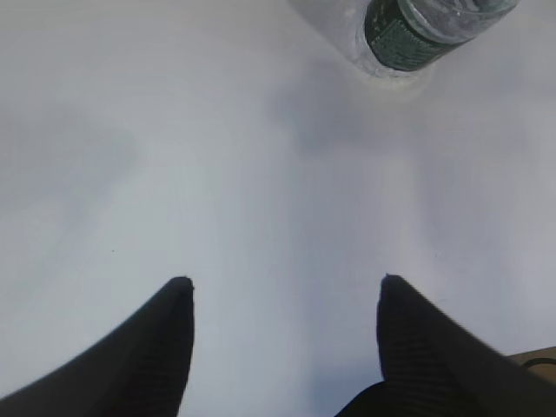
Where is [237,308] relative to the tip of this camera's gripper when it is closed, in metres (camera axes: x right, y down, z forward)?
(-0.030, 0.046, 0.171)

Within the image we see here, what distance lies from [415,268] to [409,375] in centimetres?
22.2

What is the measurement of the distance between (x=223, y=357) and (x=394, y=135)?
0.638ft

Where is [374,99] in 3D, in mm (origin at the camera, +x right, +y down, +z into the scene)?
(68, -67, 302)

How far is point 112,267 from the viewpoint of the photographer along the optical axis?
0.922 ft

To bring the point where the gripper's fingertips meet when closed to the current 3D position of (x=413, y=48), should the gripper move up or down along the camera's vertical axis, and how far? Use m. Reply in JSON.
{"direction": "up", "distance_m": 0.112}

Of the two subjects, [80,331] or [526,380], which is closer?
[526,380]

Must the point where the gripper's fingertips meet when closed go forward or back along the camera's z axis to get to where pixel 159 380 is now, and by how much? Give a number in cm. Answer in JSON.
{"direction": "back", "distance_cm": 3.0}

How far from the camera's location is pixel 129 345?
82 mm

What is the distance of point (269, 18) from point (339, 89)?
67mm

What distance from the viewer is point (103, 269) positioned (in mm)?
280

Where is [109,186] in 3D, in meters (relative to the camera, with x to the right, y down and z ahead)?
(-0.110, -0.005, 0.280)

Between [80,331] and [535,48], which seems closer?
[80,331]

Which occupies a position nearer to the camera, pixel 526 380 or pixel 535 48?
pixel 526 380

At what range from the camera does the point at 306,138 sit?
0.971 ft

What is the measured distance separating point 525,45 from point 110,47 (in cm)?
29.2

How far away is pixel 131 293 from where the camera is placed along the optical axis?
28.3cm

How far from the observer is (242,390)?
293mm

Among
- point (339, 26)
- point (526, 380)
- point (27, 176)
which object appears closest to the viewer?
point (526, 380)

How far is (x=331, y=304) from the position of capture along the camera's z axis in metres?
0.30

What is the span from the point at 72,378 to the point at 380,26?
23.6 cm

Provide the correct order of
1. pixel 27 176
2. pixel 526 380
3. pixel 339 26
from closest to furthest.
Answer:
pixel 526 380 < pixel 27 176 < pixel 339 26

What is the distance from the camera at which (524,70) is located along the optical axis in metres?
0.32

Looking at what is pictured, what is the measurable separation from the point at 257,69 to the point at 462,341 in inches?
9.48

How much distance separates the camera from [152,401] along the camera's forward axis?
0.09 meters

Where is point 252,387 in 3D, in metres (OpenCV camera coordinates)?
(-0.017, 0.132, 0.294)

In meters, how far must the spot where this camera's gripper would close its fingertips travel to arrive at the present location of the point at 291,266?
0.18
